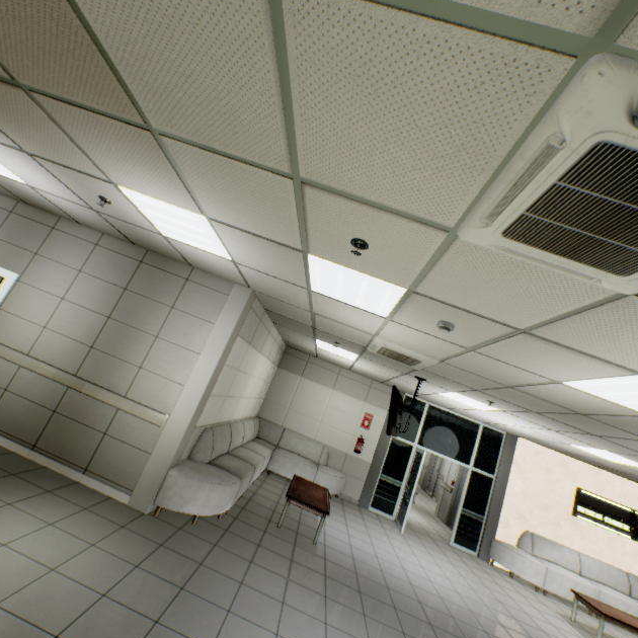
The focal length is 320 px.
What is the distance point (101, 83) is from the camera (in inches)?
72.9

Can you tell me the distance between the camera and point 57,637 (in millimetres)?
2234

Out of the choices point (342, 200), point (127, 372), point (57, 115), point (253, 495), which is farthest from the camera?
point (253, 495)

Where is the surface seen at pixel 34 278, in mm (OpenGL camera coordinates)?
(-4424, 623, -5075)

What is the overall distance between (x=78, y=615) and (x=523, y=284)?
13.2 feet

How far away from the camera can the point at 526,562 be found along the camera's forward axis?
25.0ft

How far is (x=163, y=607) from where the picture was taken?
2.84 m

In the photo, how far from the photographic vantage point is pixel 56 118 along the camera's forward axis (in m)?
2.42

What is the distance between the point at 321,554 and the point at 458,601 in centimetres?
249

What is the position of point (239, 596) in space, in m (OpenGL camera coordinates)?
(-0.82, -2.87, -3.35)

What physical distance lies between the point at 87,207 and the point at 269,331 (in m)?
3.89

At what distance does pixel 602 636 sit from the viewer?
6.34 metres

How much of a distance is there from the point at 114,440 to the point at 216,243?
3.11m

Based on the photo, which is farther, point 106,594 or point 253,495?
point 253,495

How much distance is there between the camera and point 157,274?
5.07m

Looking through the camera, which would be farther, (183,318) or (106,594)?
(183,318)

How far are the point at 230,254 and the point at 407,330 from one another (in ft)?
7.60

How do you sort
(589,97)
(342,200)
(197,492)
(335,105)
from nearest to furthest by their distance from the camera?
(589,97), (335,105), (342,200), (197,492)

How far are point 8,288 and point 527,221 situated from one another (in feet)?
22.1

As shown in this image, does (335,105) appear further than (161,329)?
No

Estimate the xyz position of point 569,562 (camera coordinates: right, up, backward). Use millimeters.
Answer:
(6266, -6089, -8063)

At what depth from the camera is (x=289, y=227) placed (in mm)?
2609

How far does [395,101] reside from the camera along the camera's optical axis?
4.20 feet
